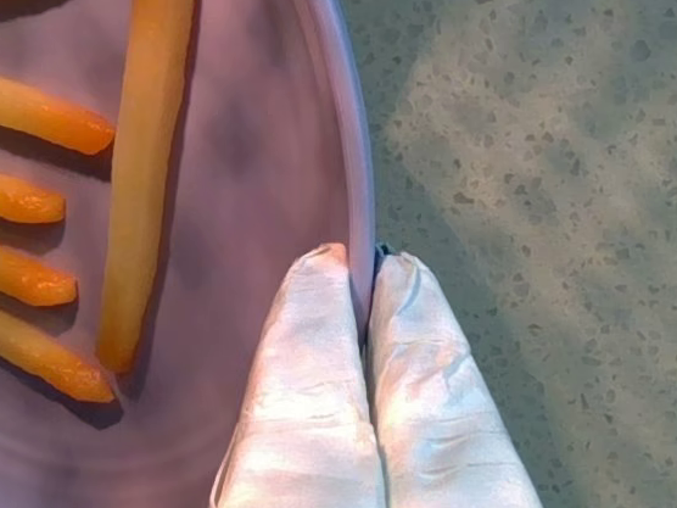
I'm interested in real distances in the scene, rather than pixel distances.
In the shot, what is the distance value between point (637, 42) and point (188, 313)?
0.130 metres

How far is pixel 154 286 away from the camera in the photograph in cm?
17.4

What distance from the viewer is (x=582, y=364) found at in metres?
0.242

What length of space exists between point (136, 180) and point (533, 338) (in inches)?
5.38

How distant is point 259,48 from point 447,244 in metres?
0.113

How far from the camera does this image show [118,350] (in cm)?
17.9

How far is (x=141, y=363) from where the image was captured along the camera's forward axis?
0.183 metres

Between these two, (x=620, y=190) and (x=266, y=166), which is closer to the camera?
(x=266, y=166)

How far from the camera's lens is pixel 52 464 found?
0.199 m

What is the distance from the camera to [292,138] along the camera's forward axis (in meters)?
0.142

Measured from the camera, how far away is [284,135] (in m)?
0.143

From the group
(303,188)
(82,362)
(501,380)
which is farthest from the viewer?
(501,380)

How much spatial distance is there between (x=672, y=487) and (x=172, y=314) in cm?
17.1

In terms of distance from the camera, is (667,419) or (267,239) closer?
(267,239)

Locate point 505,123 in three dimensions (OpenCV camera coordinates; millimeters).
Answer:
(45, -35, 222)

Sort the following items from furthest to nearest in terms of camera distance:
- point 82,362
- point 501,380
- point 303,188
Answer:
point 501,380, point 82,362, point 303,188

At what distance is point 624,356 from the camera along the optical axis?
23.7 centimetres

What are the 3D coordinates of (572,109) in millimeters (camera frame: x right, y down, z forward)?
(61, -38, 215)

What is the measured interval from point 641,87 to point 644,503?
132 mm

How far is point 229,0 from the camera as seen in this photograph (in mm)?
142

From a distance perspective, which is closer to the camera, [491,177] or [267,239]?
[267,239]

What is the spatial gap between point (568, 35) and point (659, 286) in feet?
0.243

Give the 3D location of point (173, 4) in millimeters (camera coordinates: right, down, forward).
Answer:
(-30, -45, 144)
